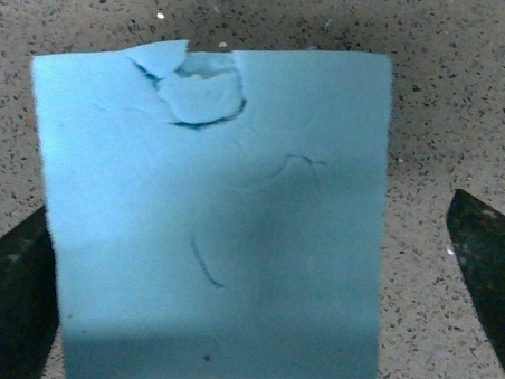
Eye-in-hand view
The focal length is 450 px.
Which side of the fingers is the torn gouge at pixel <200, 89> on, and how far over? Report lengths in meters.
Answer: Left: 0.014 meters
